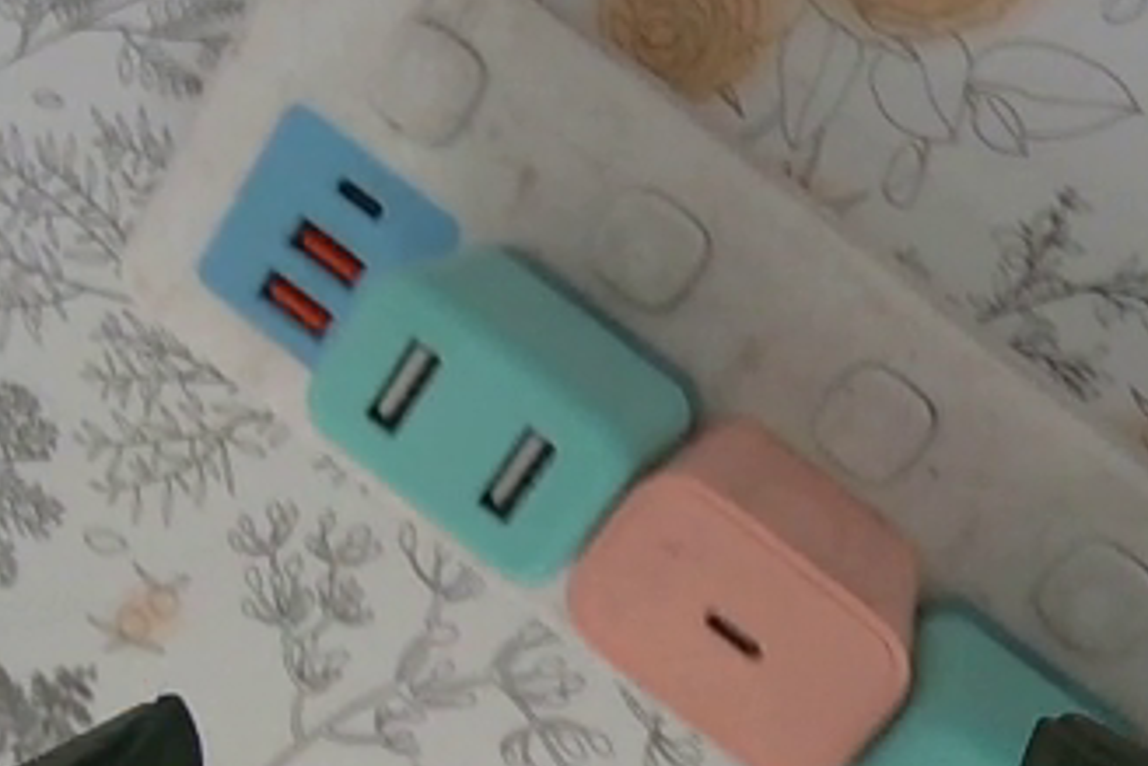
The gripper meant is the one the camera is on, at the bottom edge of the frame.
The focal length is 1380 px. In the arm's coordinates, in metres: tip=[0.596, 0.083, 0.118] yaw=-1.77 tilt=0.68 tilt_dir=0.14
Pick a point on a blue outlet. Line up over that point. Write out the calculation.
Blue outlet: at (320, 215)
Where the gripper would land: (660, 665)
Gap right in the picture ≈ -0.065 m
Gap up in the picture ≈ 0.056 m
Picture right, in the arm's axes = (cos(yaw), sin(yaw)) = (cos(-1.77), sin(-1.77)) = (-0.198, -0.980)
Picture up, in the arm's axes = (-sin(yaw), cos(yaw)) = (0.980, -0.198)
Move = gap right × picture right + gap up × picture up = -0.065 × (-0.198, -0.980) + 0.056 × (0.980, -0.198) = (0.068, 0.053) m
Goal = tip + move = (0.596, 0.083) + (0.068, 0.053) = (0.664, 0.136) m
Distance to move = √(0.068² + 0.053²) = 0.086 m
Lined up to begin with (within 0.02 m)? 0.086 ≥ 0.02, so no
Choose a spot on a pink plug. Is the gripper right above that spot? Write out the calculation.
Pink plug: at (740, 585)
Where the gripper would land: (660, 665)
Gap right in the picture ≈ 0.010 m
Gap up in the picture ≈ 0.011 m
Picture right, in the arm's axes = (cos(yaw), sin(yaw)) = (cos(-1.77), sin(-1.77)) = (-0.198, -0.980)
Picture up, in the arm's axes = (-sin(yaw), cos(yaw)) = (0.980, -0.198)
Move = gap right × picture right + gap up × picture up = 0.010 × (-0.198, -0.980) + 0.011 × (0.980, -0.198) = (0.009, -0.012) m
Goal = tip + move = (0.596, 0.083) + (0.009, -0.012) = (0.605, 0.071) m
Distance to move = √(0.009² + (-0.012)²) = 0.015 m
Lined up (within 0.02 m)? 0.015 < 0.02, so yes
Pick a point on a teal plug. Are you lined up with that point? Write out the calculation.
Teal plug: at (477, 389)
Where the gripper would land: (660, 665)
Gap right in the picture ≈ -0.022 m
Gap up in the picture ≈ 0.035 m
Picture right, in the arm's axes = (cos(yaw), sin(yaw)) = (cos(-1.77), sin(-1.77)) = (-0.198, -0.980)
Picture up, in the arm's axes = (-sin(yaw), cos(yaw)) = (0.980, -0.198)
Move = gap right × picture right + gap up × picture up = -0.022 × (-0.198, -0.980) + 0.035 × (0.980, -0.198) = (0.039, 0.015) m
Goal = tip + move = (0.596, 0.083) + (0.039, 0.015) = (0.635, 0.098) m
Distance to move = √(0.039² + 0.015²) = 0.042 m
Lined up (within 0.02 m)? 0.042 ≥ 0.02, so no
